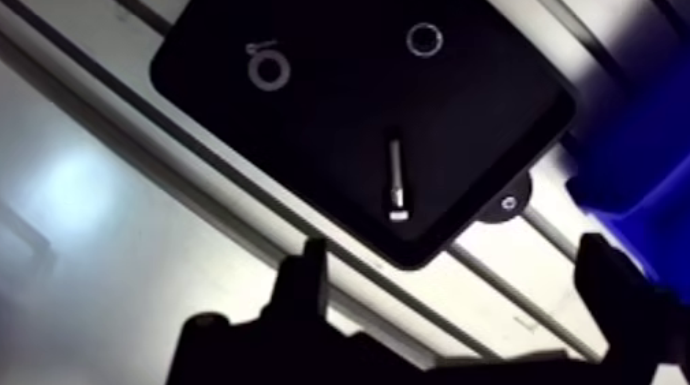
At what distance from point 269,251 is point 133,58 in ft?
0.492

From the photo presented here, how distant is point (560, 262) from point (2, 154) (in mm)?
394

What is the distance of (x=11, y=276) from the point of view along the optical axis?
367 millimetres

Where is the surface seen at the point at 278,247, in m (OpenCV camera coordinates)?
(-0.044, 0.036, 0.342)

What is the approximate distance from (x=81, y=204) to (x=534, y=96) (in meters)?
0.297

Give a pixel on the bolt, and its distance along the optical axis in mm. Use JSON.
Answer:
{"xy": [395, 180], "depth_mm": 296}

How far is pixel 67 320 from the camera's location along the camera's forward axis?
38.2 centimetres

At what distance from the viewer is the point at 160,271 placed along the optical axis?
0.345m

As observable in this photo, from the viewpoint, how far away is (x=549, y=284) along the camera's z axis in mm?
335

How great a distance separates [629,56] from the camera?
261 mm

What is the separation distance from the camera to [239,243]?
0.328 m

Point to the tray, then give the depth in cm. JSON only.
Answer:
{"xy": [483, 92], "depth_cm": 27.7}

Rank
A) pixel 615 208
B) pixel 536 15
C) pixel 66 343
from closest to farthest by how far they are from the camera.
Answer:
pixel 615 208, pixel 536 15, pixel 66 343

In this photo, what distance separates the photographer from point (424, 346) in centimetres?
36.9

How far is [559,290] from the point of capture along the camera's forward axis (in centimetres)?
33.6

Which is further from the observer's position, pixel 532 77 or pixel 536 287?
pixel 536 287

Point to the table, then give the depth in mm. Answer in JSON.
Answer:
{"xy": [73, 201], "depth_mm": 326}

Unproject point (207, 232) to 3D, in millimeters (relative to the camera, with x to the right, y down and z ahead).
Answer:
(-87, 26, 324)

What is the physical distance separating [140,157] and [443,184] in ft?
0.616

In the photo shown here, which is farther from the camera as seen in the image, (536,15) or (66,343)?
(66,343)
